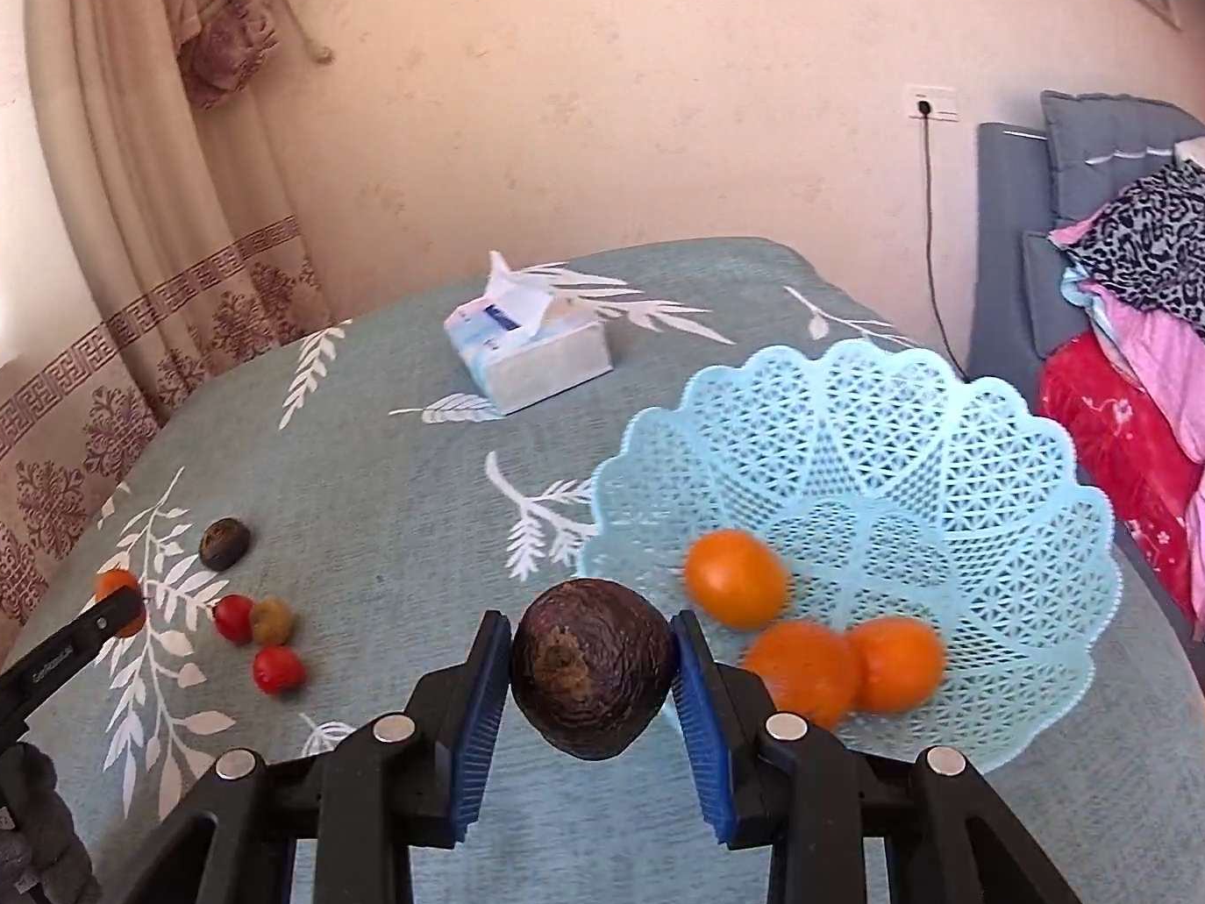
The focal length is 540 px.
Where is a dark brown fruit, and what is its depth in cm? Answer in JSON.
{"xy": [592, 679], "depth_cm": 10.2}
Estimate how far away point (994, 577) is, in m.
0.181
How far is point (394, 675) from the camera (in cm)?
23.1
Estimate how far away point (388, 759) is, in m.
0.068
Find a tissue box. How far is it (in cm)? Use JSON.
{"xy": [526, 348], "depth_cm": 35.3}
